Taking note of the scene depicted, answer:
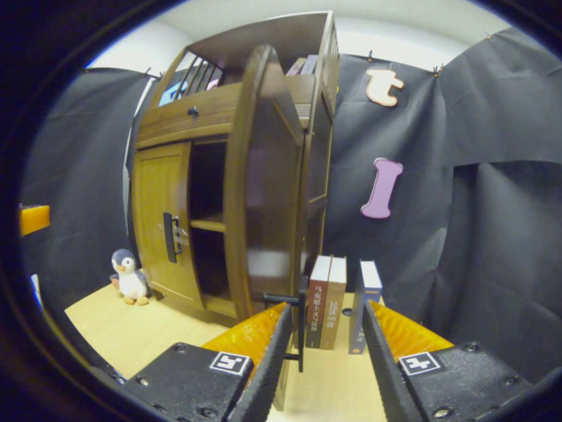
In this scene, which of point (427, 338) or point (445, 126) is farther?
point (445, 126)

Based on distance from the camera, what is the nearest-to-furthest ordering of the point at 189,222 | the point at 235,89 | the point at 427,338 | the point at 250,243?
1. the point at 427,338
2. the point at 250,243
3. the point at 235,89
4. the point at 189,222

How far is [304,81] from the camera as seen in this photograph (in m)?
0.335

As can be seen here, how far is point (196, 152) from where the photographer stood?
0.469 meters

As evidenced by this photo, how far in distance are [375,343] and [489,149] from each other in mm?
774

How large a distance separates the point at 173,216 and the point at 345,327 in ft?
2.050

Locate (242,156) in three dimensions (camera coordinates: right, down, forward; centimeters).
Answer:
(-2.1, -3.2, 10.3)

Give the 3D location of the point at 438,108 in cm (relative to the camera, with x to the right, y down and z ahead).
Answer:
(75.5, -63.7, 70.0)

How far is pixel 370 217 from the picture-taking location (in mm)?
841

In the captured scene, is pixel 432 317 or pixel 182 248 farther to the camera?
pixel 432 317

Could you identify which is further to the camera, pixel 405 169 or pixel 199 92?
pixel 405 169

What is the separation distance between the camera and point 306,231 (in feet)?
1.346

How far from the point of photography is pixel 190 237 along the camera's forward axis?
484mm

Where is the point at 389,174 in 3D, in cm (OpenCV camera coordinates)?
(46.3, -19.0, 79.1)

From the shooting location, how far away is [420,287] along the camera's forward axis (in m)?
0.785

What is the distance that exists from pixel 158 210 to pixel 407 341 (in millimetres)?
602

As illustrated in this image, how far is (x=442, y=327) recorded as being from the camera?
20.57 inches

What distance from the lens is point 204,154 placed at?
51.5cm

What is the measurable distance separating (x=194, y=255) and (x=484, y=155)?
3.234ft

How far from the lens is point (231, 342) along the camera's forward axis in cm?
8.5

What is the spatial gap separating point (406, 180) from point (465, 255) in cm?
45.9

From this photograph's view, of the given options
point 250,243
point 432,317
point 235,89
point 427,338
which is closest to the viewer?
point 427,338

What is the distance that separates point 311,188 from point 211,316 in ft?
1.886
